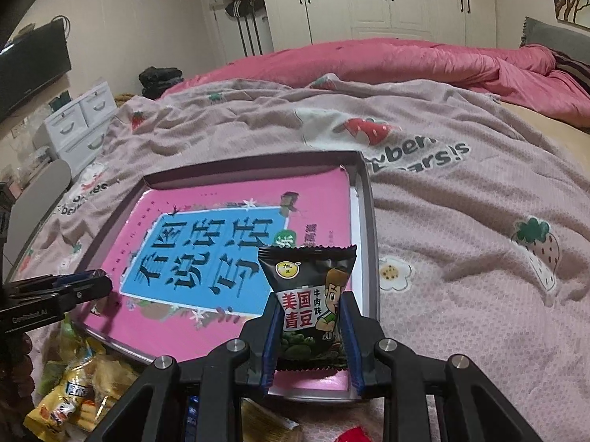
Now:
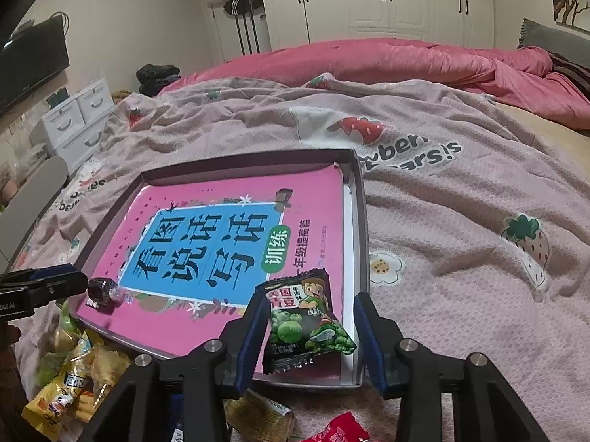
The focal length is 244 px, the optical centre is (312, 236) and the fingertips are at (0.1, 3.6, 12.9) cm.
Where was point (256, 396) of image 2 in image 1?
[262, 410]
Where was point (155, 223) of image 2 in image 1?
[158, 228]
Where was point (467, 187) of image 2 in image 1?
[476, 189]
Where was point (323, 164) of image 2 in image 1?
[329, 166]
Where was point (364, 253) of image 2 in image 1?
[373, 259]
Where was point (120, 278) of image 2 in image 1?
[121, 284]
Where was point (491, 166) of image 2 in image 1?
[500, 168]
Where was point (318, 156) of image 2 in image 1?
[324, 158]
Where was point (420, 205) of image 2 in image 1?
[429, 208]
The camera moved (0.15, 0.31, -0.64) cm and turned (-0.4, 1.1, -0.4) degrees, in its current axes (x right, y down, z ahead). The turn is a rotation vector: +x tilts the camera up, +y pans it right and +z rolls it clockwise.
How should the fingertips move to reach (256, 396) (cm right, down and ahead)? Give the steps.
Match in image 1: (262, 410)
Lens distortion: too large to triangulate
Depth by eye ~ 9.8 cm
Right of the camera ~ -2.7 cm
Down from the camera ~ 7.8 cm
Offset = (right, down, depth) - fingertips = (-2.7, 7.8, 9.8) - (0.1, 3.6, 12.9) = (-2.8, 4.2, -3.1) cm
Is that point where the fingertips would close? no
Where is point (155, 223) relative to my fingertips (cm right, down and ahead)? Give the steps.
Match in image 1: (158, 228)
Lens distortion: too large to triangulate
Depth by eye ~ 24.4 cm
Right of the camera ~ -18.5 cm
Down from the camera ~ -1.5 cm
Offset = (right, down, depth) - fingertips = (-18.5, -1.5, 24.4) - (0.1, 3.6, 12.9) = (-18.6, -5.1, 11.5) cm
Is that point where the fingertips would close? no
